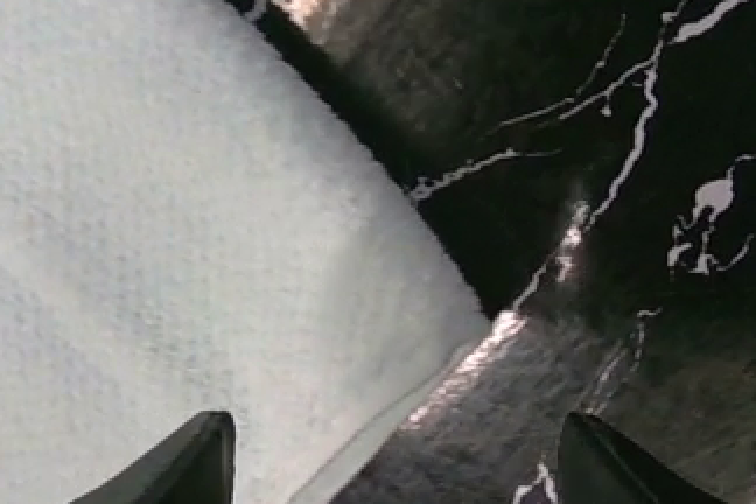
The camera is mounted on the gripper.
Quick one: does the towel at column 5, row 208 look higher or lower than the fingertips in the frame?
The towel at column 5, row 208 is higher in the frame.
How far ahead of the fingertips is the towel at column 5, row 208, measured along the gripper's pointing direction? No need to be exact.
Roughly 0.08 m.
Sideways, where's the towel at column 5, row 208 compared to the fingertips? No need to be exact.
Close to 0.09 m to the left.
